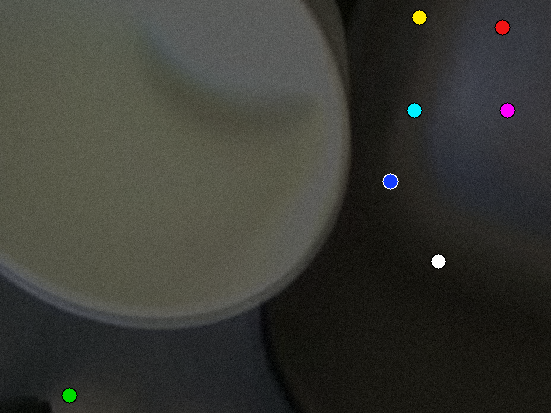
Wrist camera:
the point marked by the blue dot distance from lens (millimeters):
223
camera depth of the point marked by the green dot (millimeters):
263
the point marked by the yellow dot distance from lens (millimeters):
205
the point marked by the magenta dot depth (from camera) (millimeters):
210
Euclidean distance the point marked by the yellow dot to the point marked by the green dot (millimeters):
160
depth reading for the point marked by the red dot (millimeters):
203
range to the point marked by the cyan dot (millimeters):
215
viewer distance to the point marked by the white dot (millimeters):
228
